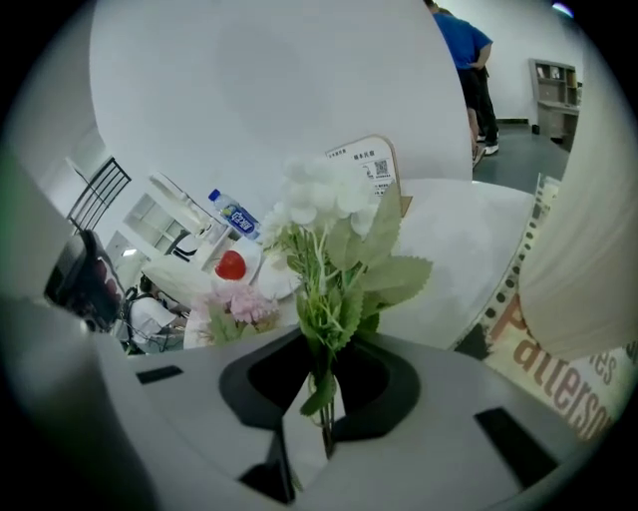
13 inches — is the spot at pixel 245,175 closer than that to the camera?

no

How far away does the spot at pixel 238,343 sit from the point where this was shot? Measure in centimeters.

6.9 centimeters

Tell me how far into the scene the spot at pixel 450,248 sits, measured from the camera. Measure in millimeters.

140 millimeters

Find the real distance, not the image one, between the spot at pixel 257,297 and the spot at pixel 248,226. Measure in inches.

14.3 inches

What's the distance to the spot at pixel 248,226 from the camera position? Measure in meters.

0.486 meters

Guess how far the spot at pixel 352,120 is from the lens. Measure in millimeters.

219 millimeters

